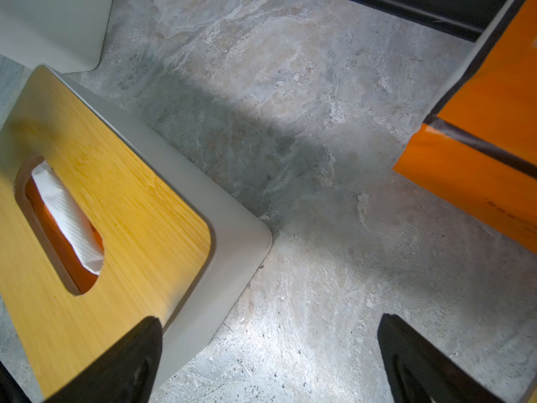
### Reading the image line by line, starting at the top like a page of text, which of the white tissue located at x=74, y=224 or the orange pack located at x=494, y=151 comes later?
the white tissue

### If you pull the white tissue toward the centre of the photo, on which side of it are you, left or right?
right

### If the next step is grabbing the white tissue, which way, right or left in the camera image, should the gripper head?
left

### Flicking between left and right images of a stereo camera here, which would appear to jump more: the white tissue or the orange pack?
the orange pack

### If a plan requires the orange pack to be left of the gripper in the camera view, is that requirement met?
no

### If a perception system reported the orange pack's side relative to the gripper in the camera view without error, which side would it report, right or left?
right

